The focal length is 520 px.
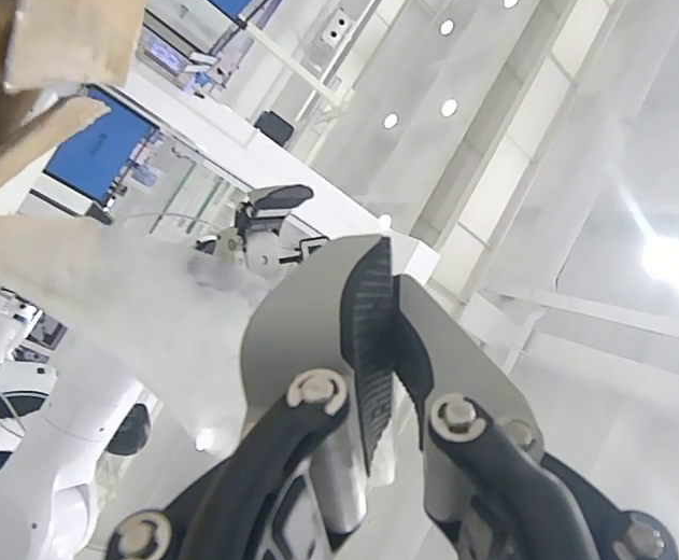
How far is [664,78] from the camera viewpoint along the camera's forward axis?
5589 mm

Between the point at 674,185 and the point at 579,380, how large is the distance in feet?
7.561

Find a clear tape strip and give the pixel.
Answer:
(117, 282)

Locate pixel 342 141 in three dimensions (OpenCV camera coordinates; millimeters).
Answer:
(59, -2095, 7815)

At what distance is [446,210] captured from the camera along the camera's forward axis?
22.842ft

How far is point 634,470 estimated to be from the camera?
4600 mm

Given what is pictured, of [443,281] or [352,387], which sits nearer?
[352,387]

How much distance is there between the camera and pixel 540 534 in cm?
6.7

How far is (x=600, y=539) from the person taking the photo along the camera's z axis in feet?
0.231

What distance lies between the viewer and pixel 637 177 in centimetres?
546.7

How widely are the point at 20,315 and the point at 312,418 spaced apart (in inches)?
72.01

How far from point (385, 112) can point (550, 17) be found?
8.668 feet

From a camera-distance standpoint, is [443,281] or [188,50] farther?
[443,281]

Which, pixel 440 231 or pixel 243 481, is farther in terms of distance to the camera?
pixel 440 231

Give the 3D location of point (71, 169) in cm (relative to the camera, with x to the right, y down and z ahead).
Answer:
(-320.0, -132.0, 637.1)

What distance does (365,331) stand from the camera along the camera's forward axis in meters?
0.111

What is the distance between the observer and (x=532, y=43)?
22.167 feet

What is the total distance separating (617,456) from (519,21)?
5507 mm
